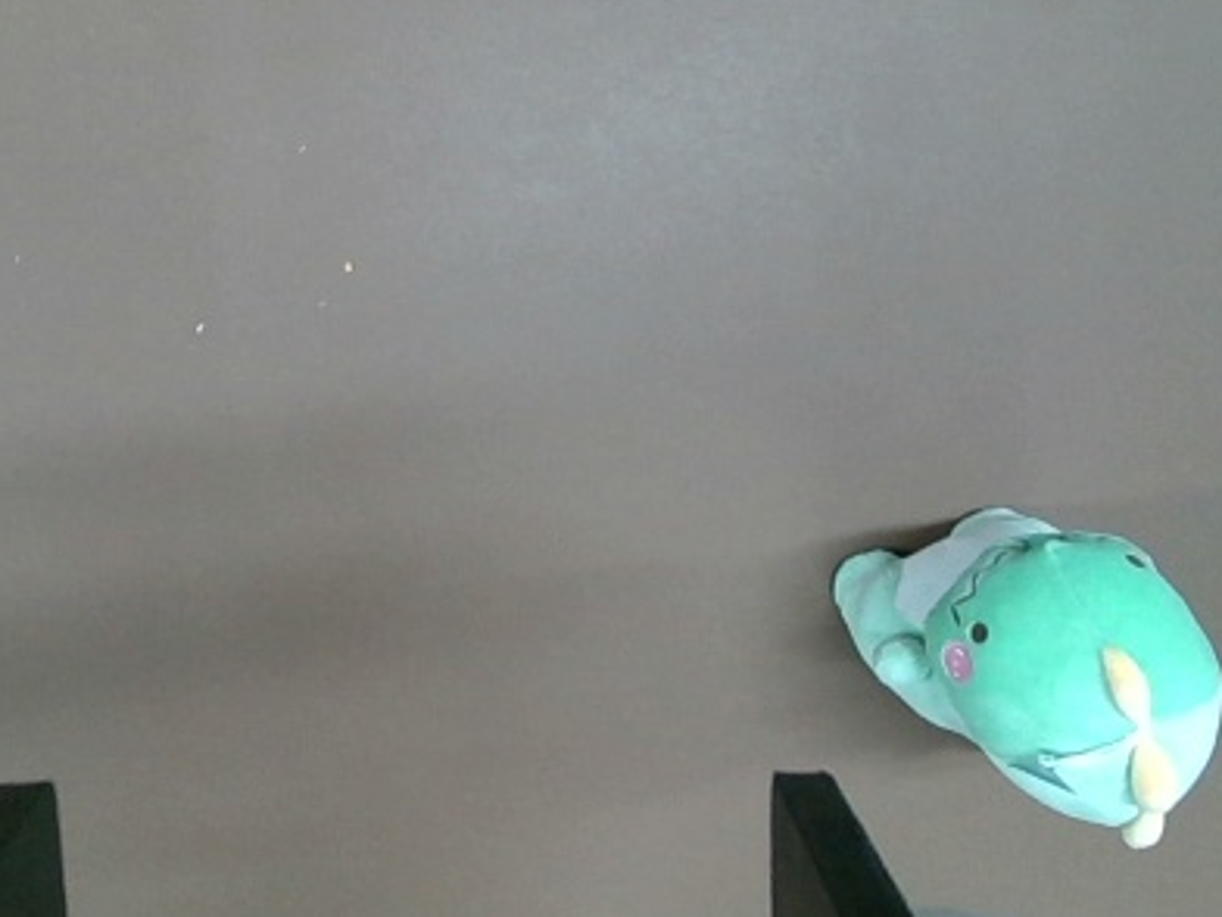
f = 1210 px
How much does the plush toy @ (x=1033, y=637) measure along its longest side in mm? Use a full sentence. Based on the photo, the length of the plush toy @ (x=1033, y=637) is estimated at 152 mm.
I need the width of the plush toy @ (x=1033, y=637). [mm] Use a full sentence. The real width of the plush toy @ (x=1033, y=637) is roughly 96 mm.
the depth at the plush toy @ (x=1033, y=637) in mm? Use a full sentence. The z-distance from the camera to the plush toy @ (x=1033, y=637) is 453 mm.
